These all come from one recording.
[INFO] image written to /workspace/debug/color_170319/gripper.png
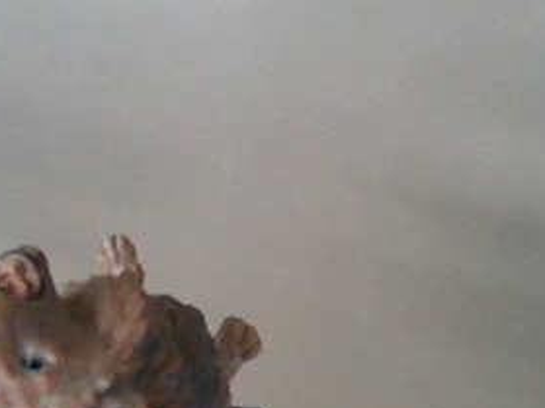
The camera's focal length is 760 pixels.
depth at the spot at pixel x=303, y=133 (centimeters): 34
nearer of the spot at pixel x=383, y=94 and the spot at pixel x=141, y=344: spot at pixel x=141, y=344
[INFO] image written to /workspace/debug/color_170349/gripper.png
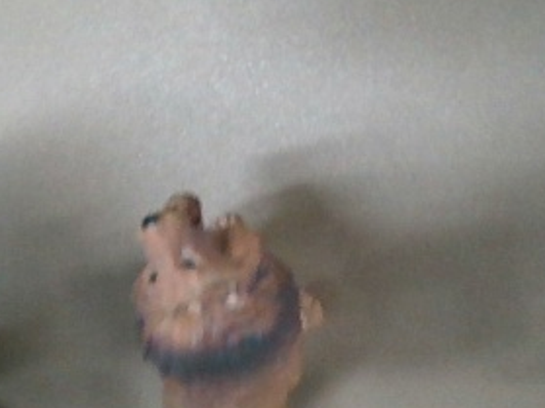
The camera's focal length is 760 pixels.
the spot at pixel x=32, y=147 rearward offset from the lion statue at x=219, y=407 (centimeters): 7
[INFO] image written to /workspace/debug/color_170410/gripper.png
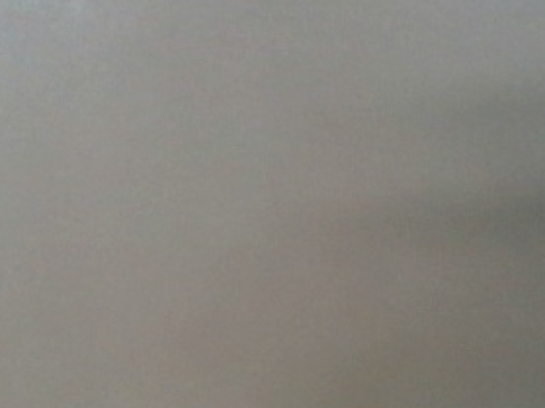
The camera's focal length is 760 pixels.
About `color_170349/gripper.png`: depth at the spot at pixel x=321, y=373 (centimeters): 22
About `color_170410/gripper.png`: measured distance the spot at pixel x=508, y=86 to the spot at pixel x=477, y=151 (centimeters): 6
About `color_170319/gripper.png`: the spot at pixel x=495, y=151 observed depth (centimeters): 33
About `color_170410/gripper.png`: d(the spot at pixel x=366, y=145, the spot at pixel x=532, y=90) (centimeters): 14
